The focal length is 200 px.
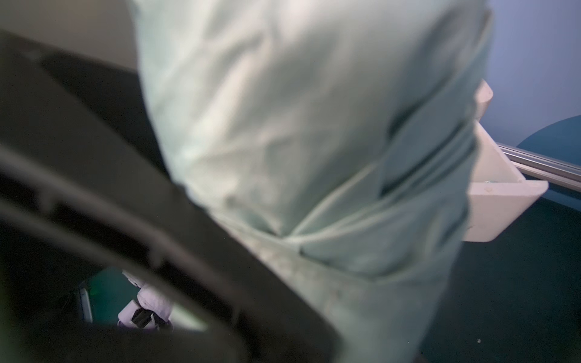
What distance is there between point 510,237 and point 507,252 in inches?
1.47

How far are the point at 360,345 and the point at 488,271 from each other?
432mm

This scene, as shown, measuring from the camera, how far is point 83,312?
365 mm

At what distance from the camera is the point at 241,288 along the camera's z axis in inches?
1.86

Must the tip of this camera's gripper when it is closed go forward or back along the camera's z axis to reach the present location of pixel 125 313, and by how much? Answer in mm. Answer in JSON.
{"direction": "forward", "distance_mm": 215}

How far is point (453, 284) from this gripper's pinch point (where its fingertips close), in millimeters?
380

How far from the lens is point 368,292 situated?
0.061 m

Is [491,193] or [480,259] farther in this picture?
[480,259]

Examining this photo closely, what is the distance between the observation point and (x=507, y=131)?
0.433m

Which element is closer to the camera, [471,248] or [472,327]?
[472,327]

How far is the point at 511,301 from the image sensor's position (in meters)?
0.310

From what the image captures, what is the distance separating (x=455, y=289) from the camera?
32.8 cm

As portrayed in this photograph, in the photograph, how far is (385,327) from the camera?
0.212 ft

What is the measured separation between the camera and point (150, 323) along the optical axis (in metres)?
0.304

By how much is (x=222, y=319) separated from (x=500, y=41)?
0.601 m

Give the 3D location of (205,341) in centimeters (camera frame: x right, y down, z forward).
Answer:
(-1.4, 2.7, 3.5)

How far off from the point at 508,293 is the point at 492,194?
26.2 centimetres

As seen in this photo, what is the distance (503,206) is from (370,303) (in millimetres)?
215

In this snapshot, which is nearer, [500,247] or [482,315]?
[482,315]

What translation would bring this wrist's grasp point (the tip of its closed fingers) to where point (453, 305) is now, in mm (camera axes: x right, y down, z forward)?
(252, 139, 218)

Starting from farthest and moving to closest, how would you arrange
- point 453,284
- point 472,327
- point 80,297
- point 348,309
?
point 80,297 → point 453,284 → point 472,327 → point 348,309

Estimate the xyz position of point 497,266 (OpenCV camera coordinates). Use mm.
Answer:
(355, 148, 346)

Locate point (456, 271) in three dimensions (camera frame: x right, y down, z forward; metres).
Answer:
(0.286, 0.156, 0.349)

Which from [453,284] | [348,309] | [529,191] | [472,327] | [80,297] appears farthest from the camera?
[80,297]

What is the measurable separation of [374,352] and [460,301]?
14.62 inches

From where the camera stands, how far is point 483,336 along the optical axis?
11.22 inches

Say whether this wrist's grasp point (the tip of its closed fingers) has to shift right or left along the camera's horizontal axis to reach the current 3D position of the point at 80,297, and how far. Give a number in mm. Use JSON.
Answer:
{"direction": "left", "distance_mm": 394}
